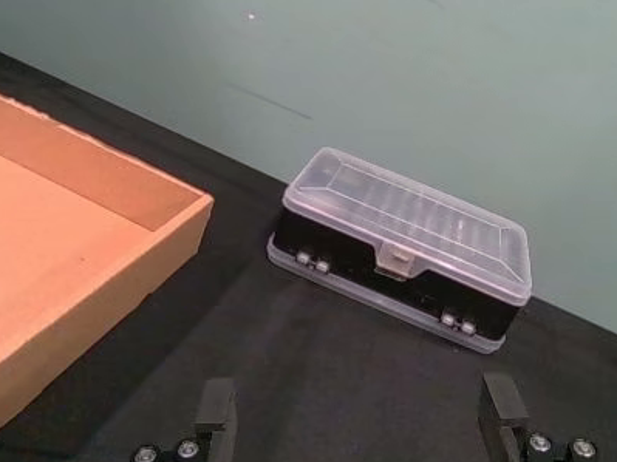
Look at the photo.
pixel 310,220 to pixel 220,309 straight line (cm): 7.3
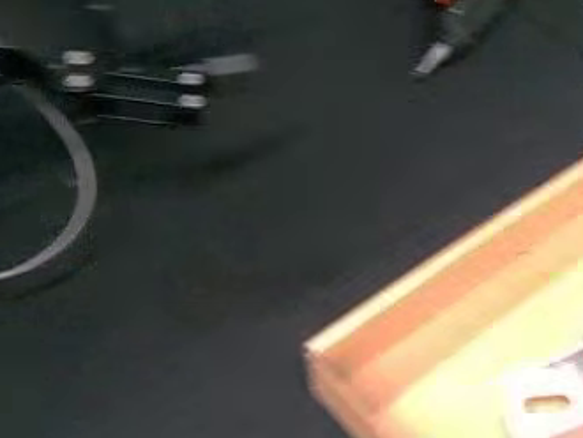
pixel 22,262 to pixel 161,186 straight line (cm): 7.9
